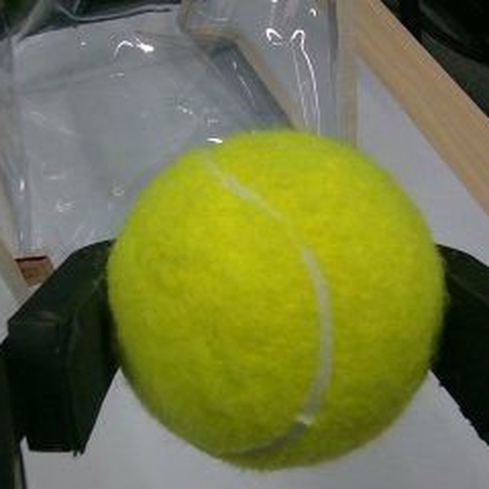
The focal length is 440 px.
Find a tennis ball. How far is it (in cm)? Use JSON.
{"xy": [276, 267], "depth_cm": 6.7}
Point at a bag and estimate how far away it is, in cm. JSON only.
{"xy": [51, 96], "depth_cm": 38.2}
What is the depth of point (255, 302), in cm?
6.6
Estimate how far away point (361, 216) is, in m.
0.073
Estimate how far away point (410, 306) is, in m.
0.072
